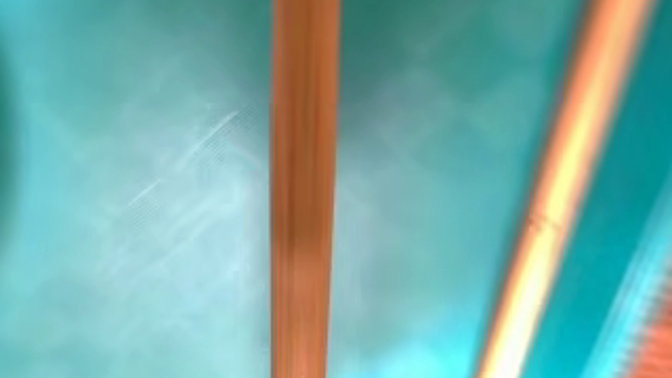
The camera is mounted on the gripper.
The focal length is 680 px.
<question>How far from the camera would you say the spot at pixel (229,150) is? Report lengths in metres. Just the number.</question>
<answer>0.114</answer>
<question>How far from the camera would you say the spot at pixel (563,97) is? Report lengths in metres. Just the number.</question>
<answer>0.113</answer>
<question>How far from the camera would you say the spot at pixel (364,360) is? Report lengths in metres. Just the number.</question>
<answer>0.144</answer>
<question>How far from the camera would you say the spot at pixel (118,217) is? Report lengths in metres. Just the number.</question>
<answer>0.120</answer>
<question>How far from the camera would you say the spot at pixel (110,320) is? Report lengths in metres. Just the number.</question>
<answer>0.134</answer>
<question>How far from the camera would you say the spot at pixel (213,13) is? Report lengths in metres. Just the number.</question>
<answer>0.101</answer>
